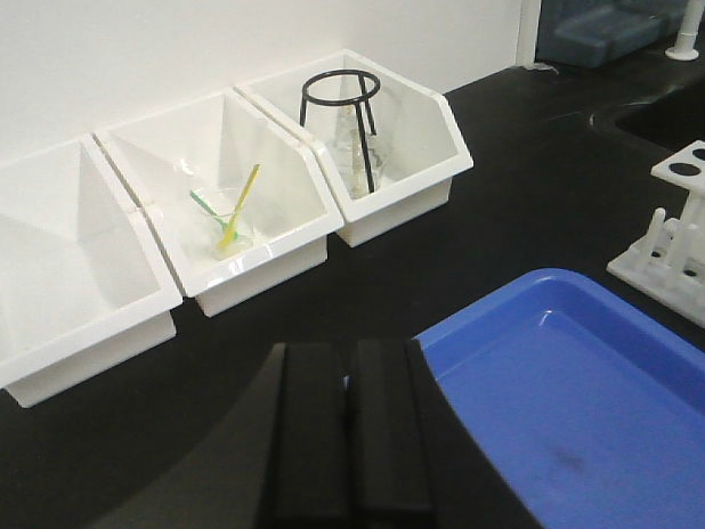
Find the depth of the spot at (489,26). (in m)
0.816m

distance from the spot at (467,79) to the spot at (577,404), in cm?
57.4cm

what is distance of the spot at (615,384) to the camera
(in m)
0.431m

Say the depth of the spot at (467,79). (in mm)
847mm

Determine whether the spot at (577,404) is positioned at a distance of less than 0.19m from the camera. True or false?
false

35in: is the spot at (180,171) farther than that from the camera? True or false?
false

